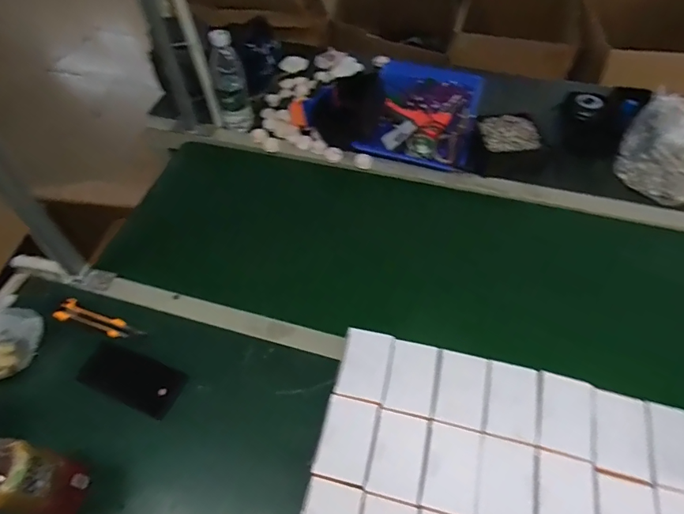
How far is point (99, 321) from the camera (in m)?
0.753
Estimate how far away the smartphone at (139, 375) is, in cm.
72.5
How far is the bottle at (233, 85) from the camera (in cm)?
99.2
